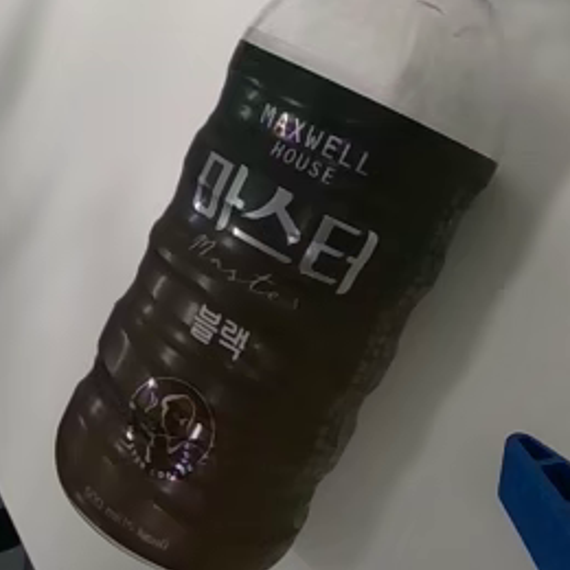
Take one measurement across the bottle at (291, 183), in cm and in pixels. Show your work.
Real size: about 6.5 cm
Opposite edges: (200, 134), (441, 264)
Apparent size = sqrt((441 - 200)^2 + (264 - 134)^2) = 274 px
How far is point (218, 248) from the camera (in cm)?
19.5
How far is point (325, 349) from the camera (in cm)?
19.4
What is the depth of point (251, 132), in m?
0.19
